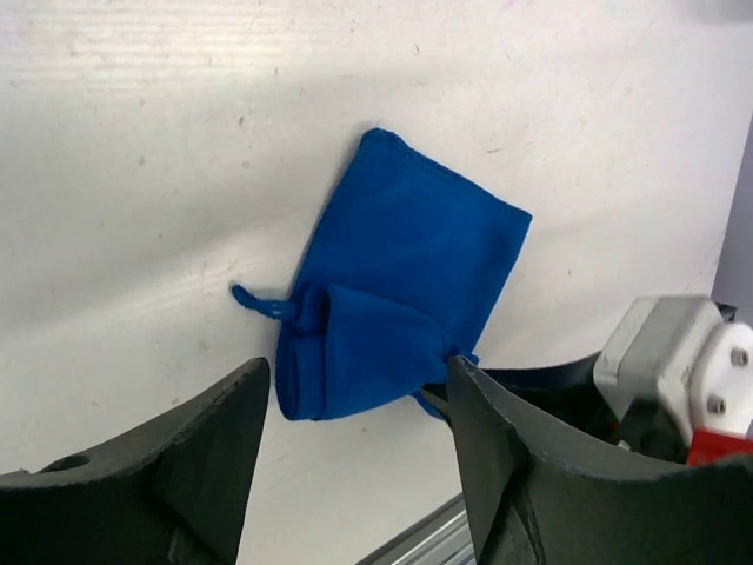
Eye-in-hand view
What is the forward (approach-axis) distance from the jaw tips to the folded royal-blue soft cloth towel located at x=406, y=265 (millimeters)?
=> 107 millimeters
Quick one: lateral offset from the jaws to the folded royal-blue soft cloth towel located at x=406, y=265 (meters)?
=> 0.022 meters right
